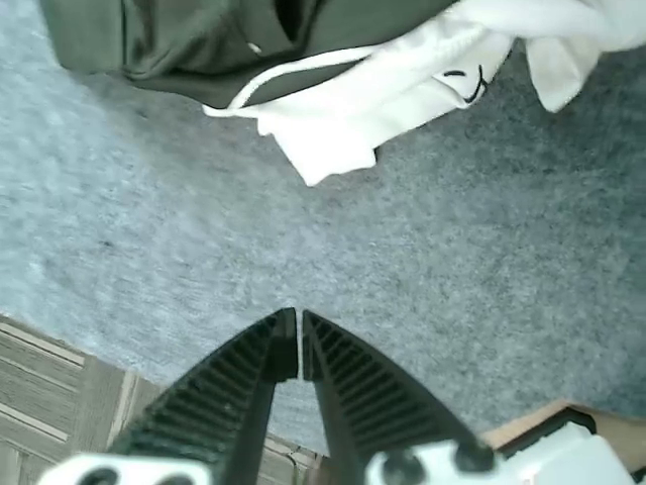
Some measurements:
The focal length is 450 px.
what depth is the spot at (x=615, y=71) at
8.2 inches

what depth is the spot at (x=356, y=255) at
9.8 inches

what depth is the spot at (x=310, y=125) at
8.4 inches

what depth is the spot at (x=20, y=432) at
48.0 inches

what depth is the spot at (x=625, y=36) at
7.0 inches

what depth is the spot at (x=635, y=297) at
8.8 inches

